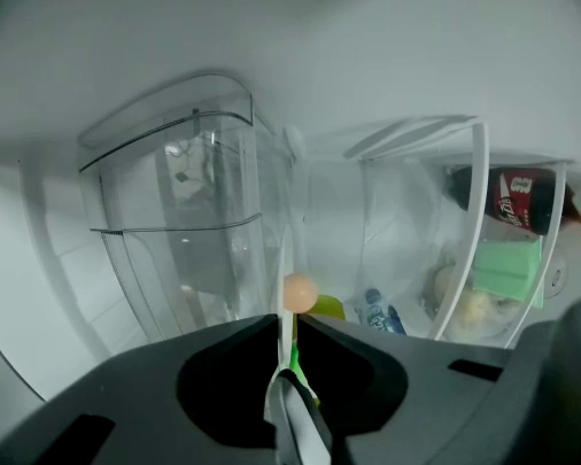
Along the camera's optical axis, how much farther is the surface at <362, 254> than the surface at <419, 111>, in inches?
12.4 inches.
Along the camera's optical axis, how much farther is the surface at <302, 125> than the surface at <226, 175>, in inches?
2.5 inches.
Along the camera's optical axis, how much farther is the surface at <395, 179> than the surface at <433, 130>, in inches?
9.0 inches.
The surface at <433, 130> is how far from the surface at <362, 254>, in inches?
13.1 inches.
From the surface at <302, 125>, how far is the surface at <226, 175>, in inches?
4.1 inches.
Check: the surface at <381, 175> nearer than 6 inches to camera? (yes/no)
No.
The surface at <381, 175> to the surface at <419, 111>, how far, in inches?
10.8 inches.
